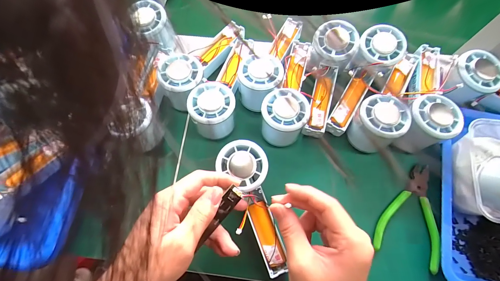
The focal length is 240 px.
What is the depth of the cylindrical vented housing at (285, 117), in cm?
31.9
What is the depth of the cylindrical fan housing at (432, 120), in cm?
30.9
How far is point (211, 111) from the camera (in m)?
0.300
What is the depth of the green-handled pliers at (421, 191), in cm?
30.3
